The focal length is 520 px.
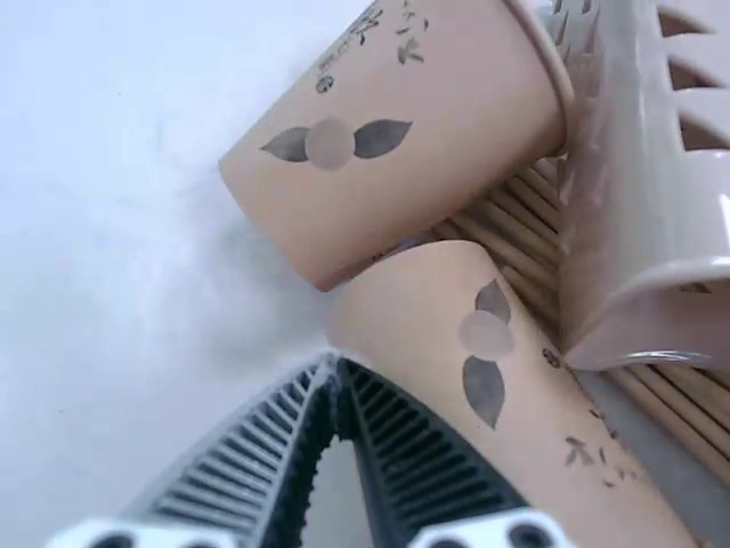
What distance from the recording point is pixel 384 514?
79 mm

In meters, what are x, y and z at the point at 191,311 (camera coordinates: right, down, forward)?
(-0.053, 0.014, 0.169)

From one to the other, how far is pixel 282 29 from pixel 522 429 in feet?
0.54

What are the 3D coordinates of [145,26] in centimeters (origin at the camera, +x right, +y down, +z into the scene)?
(-7.9, -9.2, 19.9)

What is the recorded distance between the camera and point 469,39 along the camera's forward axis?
10.8 centimetres

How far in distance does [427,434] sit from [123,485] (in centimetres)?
11.0

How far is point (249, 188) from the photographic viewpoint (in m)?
0.12

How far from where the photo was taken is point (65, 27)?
0.659ft

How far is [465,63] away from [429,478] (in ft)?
0.27

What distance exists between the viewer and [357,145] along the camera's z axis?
112 mm

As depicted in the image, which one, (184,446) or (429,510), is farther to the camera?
(184,446)

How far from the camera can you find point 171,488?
82 mm

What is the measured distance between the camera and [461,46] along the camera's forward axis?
109mm

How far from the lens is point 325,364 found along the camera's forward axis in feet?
0.38

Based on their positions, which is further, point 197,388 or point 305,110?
point 197,388

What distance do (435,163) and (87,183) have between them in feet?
0.43

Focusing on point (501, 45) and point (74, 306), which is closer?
point (501, 45)

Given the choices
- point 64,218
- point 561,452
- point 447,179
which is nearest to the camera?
point 561,452

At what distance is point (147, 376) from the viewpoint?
0.539 feet

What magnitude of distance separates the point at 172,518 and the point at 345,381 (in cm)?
4.3

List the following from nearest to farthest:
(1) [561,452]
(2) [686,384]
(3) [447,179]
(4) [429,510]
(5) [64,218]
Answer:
1. (4) [429,510]
2. (1) [561,452]
3. (3) [447,179]
4. (2) [686,384]
5. (5) [64,218]

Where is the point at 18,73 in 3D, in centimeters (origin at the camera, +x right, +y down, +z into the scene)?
(-12.7, -7.4, 19.7)

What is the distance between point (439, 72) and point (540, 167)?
2.76 inches
